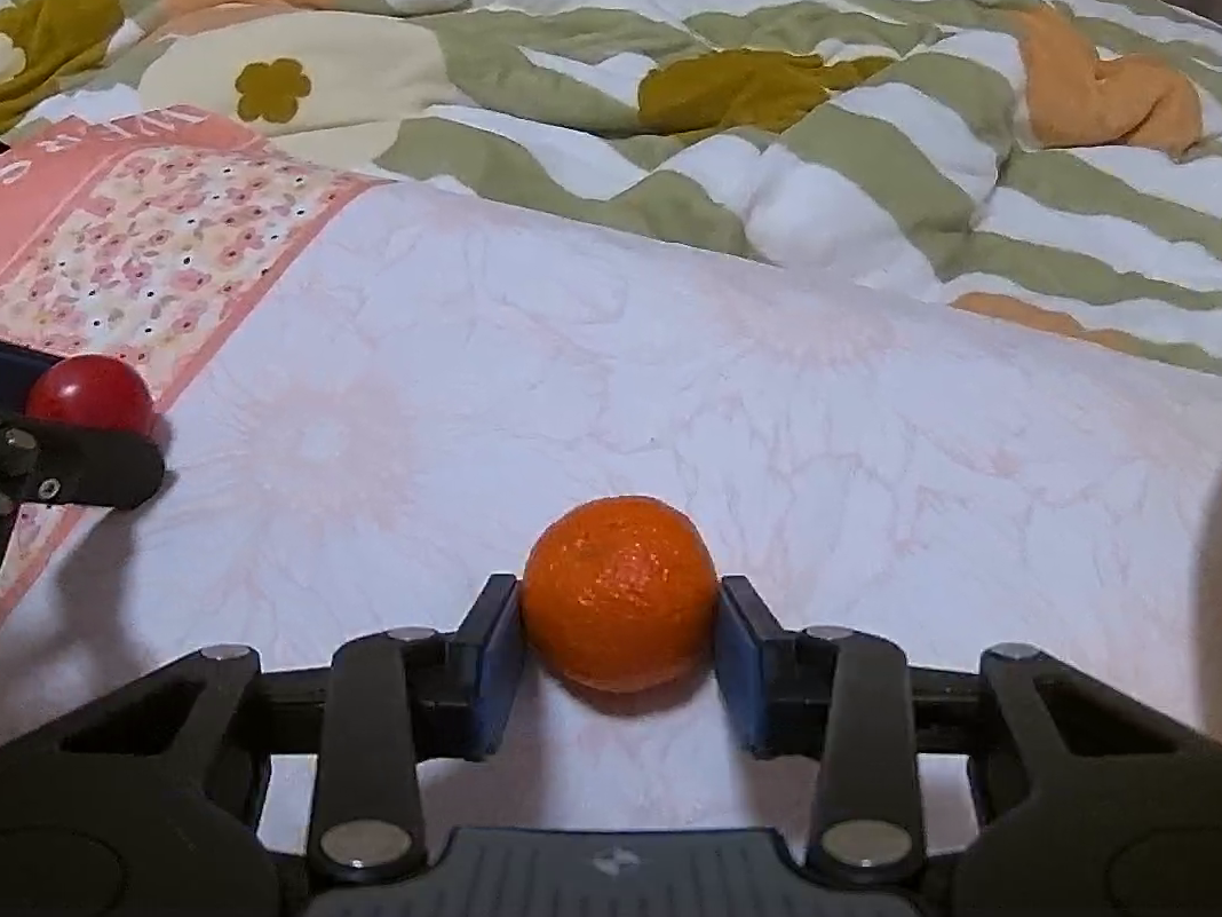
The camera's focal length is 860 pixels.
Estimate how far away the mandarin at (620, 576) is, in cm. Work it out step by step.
Real size ~ 3.6 cm
Endpoints: (620, 496), (620, 696)
Size in pixels = 696 - 496 = 200 px
Depth = focal length * real size / size in pixels = 860 * 3.6 / 200 = 15.5 cm
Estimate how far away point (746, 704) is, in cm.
10.9
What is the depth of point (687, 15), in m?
0.747
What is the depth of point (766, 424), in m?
0.201
